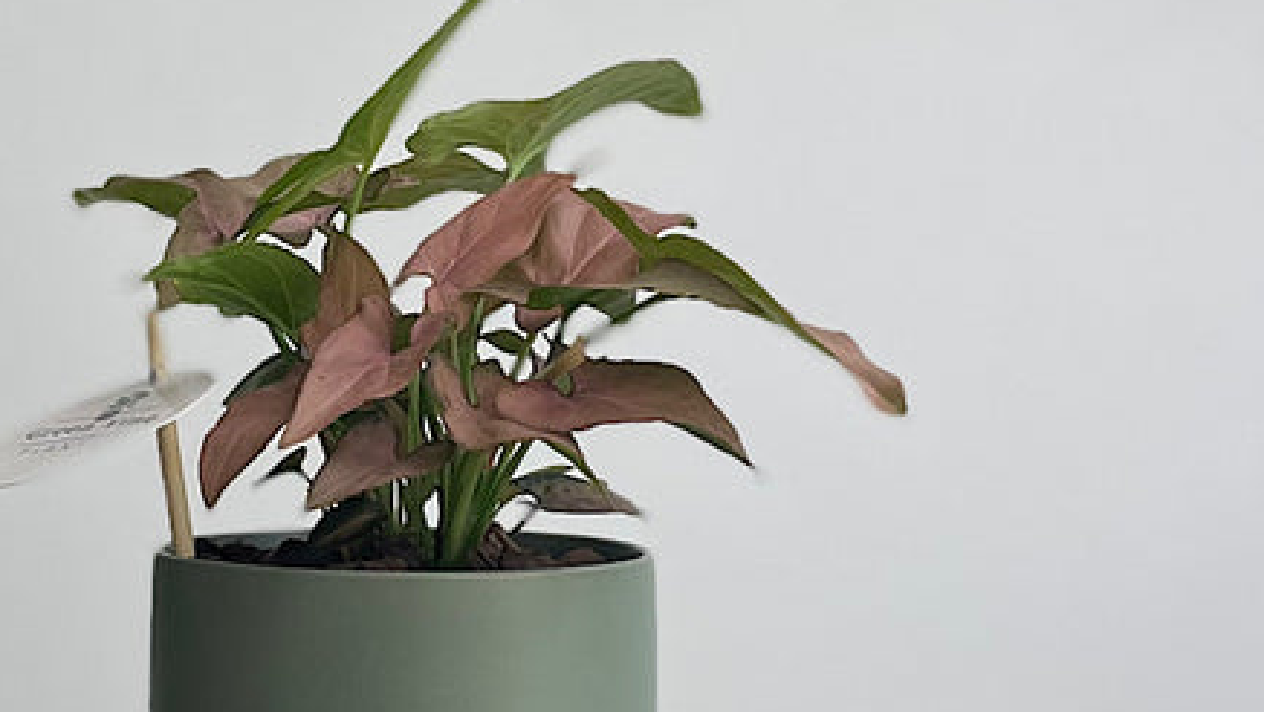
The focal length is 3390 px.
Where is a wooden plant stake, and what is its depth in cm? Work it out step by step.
Location: (172, 450)
Edges: (151, 311), (186, 557)
Span in the image = √((186 − 151)² + (557 − 311)²) = 248 px
True span ≈ 7.2 cm
Distance from the camera = focal length × true span / span in the image = 3390 × 7.2 / 248 = 98.4 cm
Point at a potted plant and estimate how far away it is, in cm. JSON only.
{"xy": [423, 626], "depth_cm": 93.0}
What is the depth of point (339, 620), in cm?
93.0
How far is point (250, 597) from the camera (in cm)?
93.8
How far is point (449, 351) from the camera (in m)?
0.932
